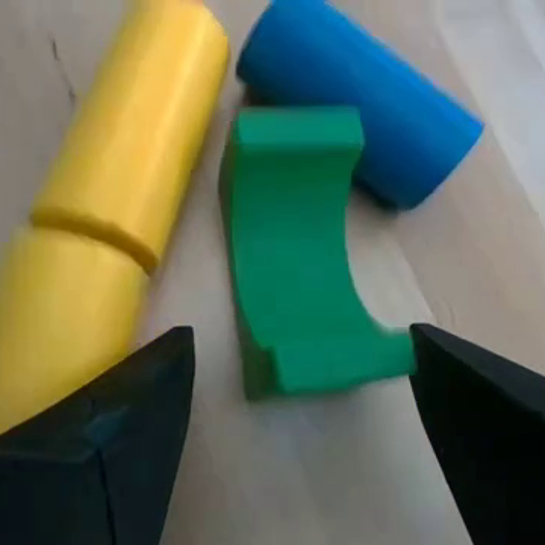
Question: If the photo is rotated 180 degrees, on which side of the yellow cylinder at (85,252) does the blue cylinder at (314,61) appear, left or right?
Answer: Left.

Question: With x increasing to the right across the image, is the x-coordinate of the dark green arch block at (317,348) less than that of the yellow cylinder at (85,252)?
Answer: No.

Question: If rows were numbered upward starting from the bottom edge, which of the blue cylinder at (314,61) or the yellow cylinder at (85,252) would be in a lower-numbered row?
Answer: The yellow cylinder.

Question: To crop the blue cylinder at (314,61) out of the photo while keeping the yellow cylinder at (85,252), which edge should you trim from: bottom or top?
Answer: Top.

